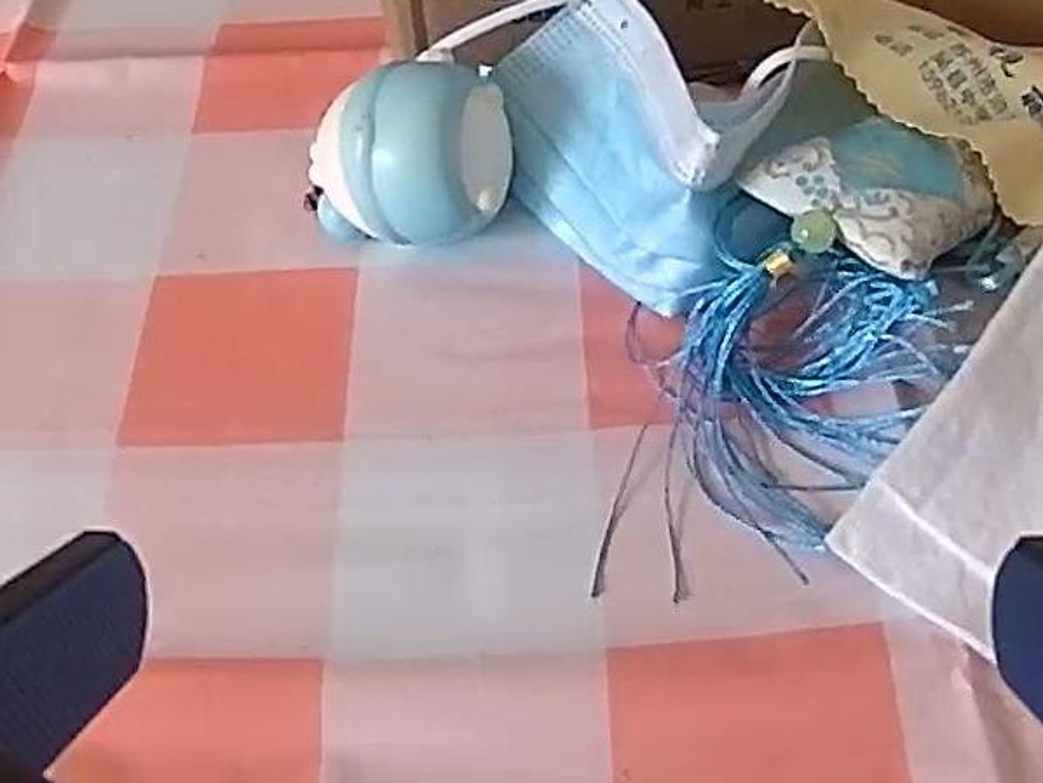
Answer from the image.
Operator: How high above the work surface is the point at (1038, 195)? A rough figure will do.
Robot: Roughly 2 cm
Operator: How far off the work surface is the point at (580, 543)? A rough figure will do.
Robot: Roughly 0 cm
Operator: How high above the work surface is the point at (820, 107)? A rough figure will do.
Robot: Roughly 4 cm
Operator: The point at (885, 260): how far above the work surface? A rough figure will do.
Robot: Roughly 3 cm
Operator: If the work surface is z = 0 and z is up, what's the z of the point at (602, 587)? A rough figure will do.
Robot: Roughly 0 cm
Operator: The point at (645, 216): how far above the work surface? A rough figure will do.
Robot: Roughly 2 cm
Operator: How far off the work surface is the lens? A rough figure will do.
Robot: Roughly 23 cm
